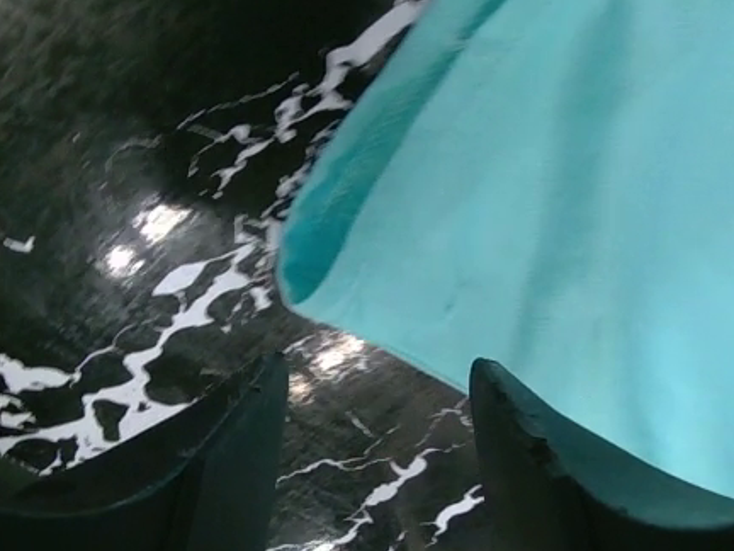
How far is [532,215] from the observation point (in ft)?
0.628

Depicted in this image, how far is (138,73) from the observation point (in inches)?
6.09

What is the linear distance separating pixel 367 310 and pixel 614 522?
13.8cm

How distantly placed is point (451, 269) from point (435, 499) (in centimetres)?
10.3

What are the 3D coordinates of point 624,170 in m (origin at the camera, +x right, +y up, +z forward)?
(0.074, 0.030, 0.189)

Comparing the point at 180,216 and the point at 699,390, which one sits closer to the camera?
the point at 180,216

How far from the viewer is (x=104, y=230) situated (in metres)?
0.172

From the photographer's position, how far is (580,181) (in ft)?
0.616

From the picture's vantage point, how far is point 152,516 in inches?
2.73

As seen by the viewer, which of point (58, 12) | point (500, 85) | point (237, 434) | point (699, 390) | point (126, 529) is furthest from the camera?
point (699, 390)

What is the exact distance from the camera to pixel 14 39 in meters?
0.147

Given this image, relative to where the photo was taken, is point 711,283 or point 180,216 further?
point 711,283

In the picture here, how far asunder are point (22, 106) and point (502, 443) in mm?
129

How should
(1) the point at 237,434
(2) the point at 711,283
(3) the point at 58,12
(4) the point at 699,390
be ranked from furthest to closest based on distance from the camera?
(4) the point at 699,390, (2) the point at 711,283, (3) the point at 58,12, (1) the point at 237,434

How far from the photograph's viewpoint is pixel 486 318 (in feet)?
0.682

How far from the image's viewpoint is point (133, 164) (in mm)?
165

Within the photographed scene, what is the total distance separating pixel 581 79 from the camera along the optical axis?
0.173m

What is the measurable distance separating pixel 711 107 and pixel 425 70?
0.083 metres

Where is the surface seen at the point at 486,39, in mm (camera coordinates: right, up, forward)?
(30, 58, 165)

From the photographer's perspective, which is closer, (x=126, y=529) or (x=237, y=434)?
(x=126, y=529)

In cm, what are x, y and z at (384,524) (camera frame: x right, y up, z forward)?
(0.7, -9.6, 25.3)

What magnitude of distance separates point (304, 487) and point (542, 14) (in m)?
0.170

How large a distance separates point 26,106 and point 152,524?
0.394ft
